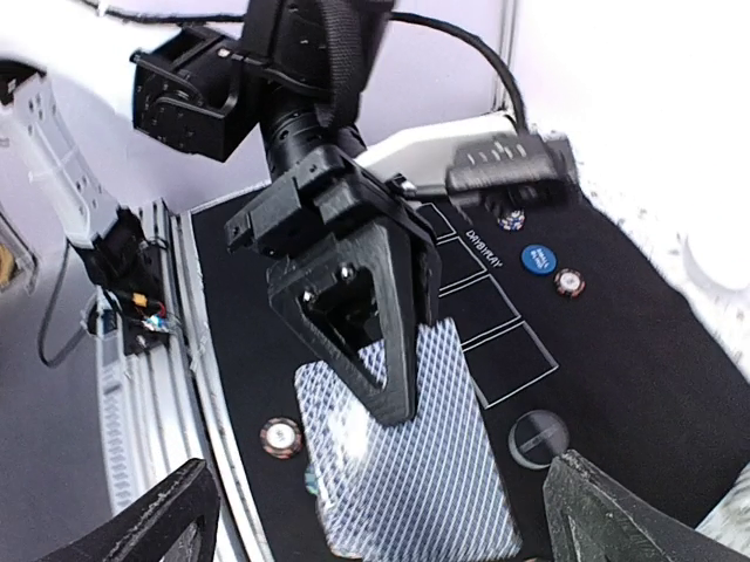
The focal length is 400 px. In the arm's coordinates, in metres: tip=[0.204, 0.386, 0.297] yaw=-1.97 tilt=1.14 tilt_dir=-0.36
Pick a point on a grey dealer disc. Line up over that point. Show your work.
Grey dealer disc: pixel (537, 438)
Where the gripper would land: (394, 507)
Offset right in the image ≈ 0.135 m
Offset up in the image ≈ 0.085 m
Image right, in the arm's axes = (cos(yaw), sin(yaw)) = (cos(-1.97), sin(-1.97)) = (-0.389, -0.921)
Image up, in the arm's axes = (-sin(yaw), cos(yaw)) = (0.921, -0.389)
Move = offset right × image right + offset up × image up = 0.135 × (-0.389, -0.921) + 0.085 × (0.921, -0.389) = (0.026, -0.157) m
Goal = tip + move = (0.204, 0.386) + (0.026, -0.157) = (0.230, 0.229) m
Distance to move = √(0.026² + (-0.157)²) = 0.159 m
Lined up before the move (within 0.02 m)? 0.159 ≥ 0.02, so no
